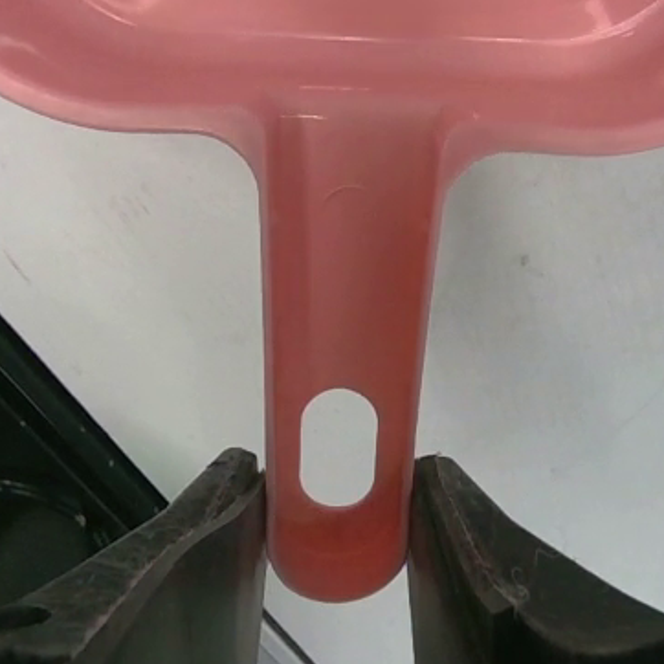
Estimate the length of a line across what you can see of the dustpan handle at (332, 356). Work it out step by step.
Physical size ≈ 2.4 cm
Edges: (268, 356), (422, 356)
Size in pixels = 422 − 268 = 154 px
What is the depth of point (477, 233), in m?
0.226
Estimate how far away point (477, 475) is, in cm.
28.8
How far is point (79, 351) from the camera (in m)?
0.251
